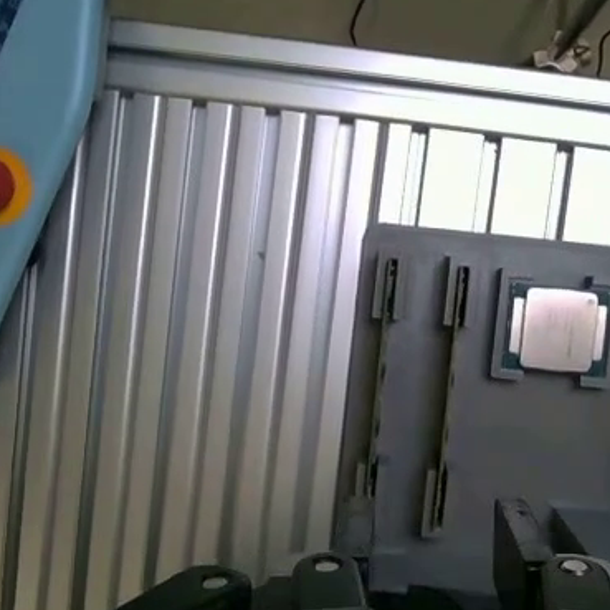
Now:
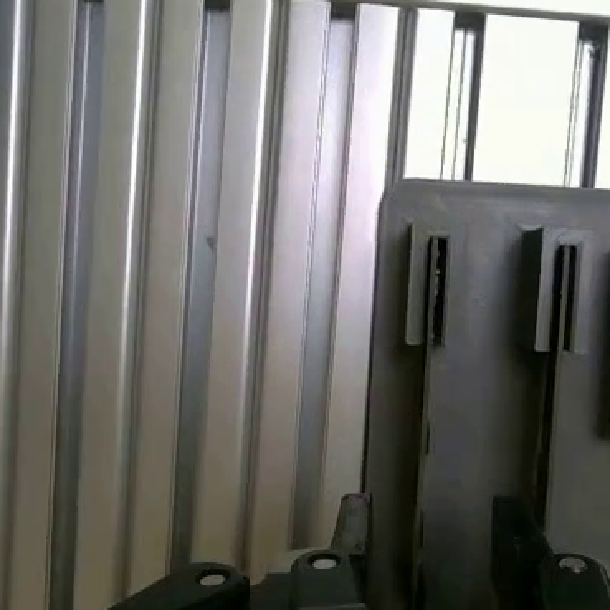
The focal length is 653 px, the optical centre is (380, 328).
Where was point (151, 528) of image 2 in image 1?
[220, 425]
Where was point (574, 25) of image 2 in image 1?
[481, 136]
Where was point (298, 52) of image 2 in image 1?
[318, 147]
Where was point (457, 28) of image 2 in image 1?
[413, 135]
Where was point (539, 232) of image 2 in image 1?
[449, 259]
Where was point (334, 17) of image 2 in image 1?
[341, 126]
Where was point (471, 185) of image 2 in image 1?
[417, 229]
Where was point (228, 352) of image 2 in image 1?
[270, 322]
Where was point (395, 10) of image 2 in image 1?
[377, 124]
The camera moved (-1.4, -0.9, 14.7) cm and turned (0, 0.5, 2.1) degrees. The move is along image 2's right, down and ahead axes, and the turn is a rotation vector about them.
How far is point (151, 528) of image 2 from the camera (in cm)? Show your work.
In image 1: (220, 425)
Lens distortion: small
With the camera's turn undone = (220, 425) rotated by (0, -0.5, -2.1) degrees = (218, 431)
Shift in y = 431 − 528 = -97 px
Pixels from centre = 431 − 328 = 103 px
Depth = (focal length × move down − pixels from centre × move ahead) ÷ shift = (653 × (-0.9) − 103 × 14.7) ÷ (-97) = (-587.7 − 1514.1) ÷ (-97) = -2101.8 ÷ (-97) = 21.7 cm
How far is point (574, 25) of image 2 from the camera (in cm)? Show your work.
In image 1: (481, 136)
Lens distortion: small
With the camera's turn undone = (481, 136) rotated by (0, -0.5, -2.1) degrees = (468, 133)
Shift in y = 133 − 25 = 108 px
Pixels from centre = 133 − 328 = -195 px
Depth = (focal length × move down − pixels from centre × move ahead) ÷ shift = (653 × (-0.9) − (-195) × 14.7) ÷ 108 = (-587.7 − (-2866.5)) ÷ 108 = 2278.8 ÷ 108 = 21.1 cm
